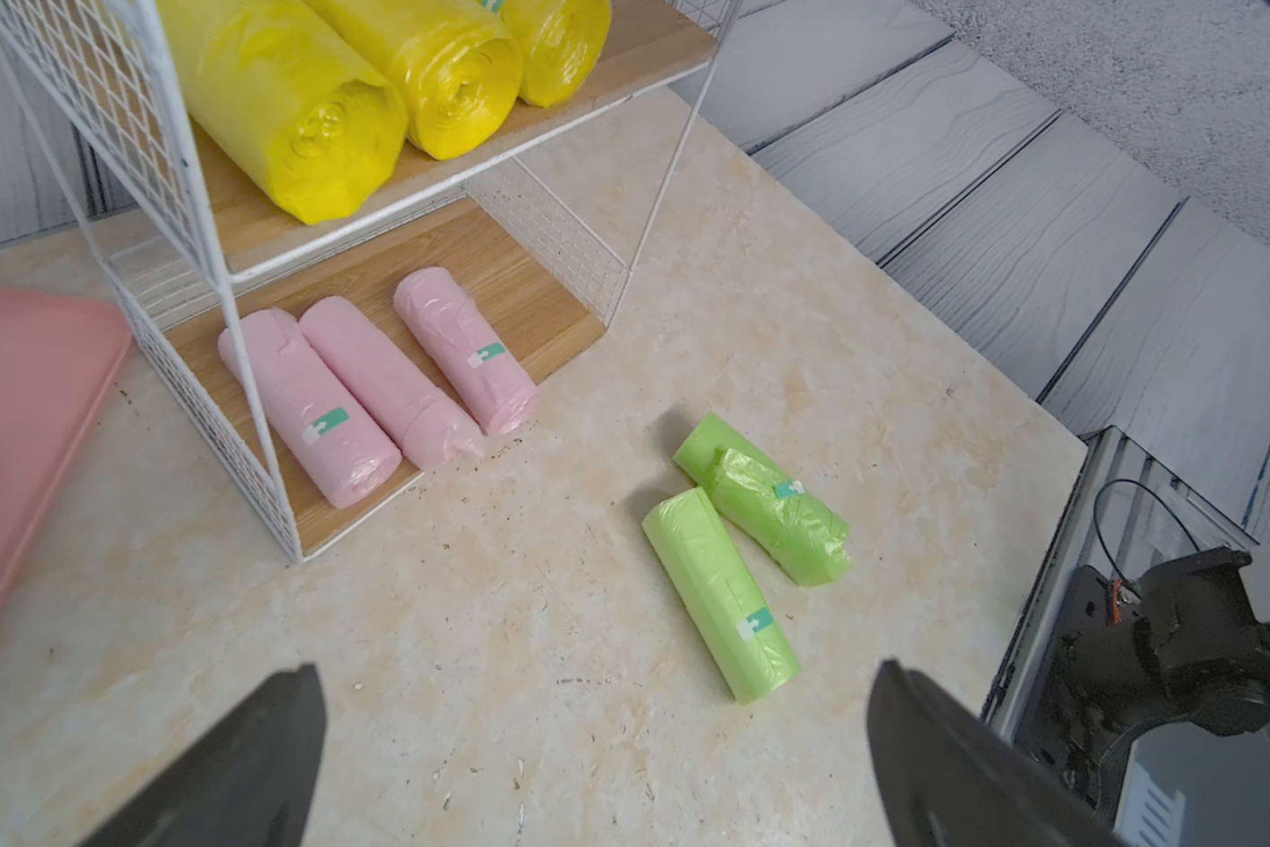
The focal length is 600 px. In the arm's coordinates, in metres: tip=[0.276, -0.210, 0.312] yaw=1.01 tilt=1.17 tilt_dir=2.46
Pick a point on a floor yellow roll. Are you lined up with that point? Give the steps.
Floor yellow roll: at (299, 109)
Going straight down, the gripper lands at: (436, 816)
Offset right in the picture ~ -0.082 m
Offset up in the picture ~ 0.140 m
Picture right, in the arm's axes = (cos(yaw), sin(yaw)) = (cos(1.01), sin(1.01)) = (0.532, 0.847)
Picture up, in the arm's axes = (-sin(yaw), cos(yaw)) = (-0.847, 0.532)
Move = offset right * picture right + offset up * picture up = -0.082 * (0.532, 0.847) + 0.140 * (-0.847, 0.532) = (-0.162, 0.005) m
New position = tip + move = (0.276, -0.210) + (-0.162, 0.005) = (0.114, -0.205) m
Distance to move = sqrt((-0.162)**2 + 0.005**2) = 0.162 m
Lined up (within 0.02 m)? 0.162 >= 0.02, so no
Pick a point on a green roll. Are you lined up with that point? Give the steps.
Green roll: at (686, 530)
Going straight down, the gripper lands at: (436, 816)
Offset right in the picture ~ 0.144 m
Offset up in the picture ~ 0.147 m
Picture right, in the arm's axes = (cos(yaw), sin(yaw)) = (cos(1.01), sin(1.01)) = (0.532, 0.847)
Picture up, in the arm's axes = (-sin(yaw), cos(yaw)) = (-0.847, 0.532)
Move = offset right * picture right + offset up * picture up = 0.144 * (0.532, 0.847) + 0.147 * (-0.847, 0.532) = (-0.048, 0.200) m
New position = tip + move = (0.276, -0.210) + (-0.048, 0.200) = (0.228, -0.010) m
Distance to move = sqrt((-0.048)**2 + 0.200**2) = 0.206 m
Lined up (within 0.02 m)? 0.206 >= 0.02, so no
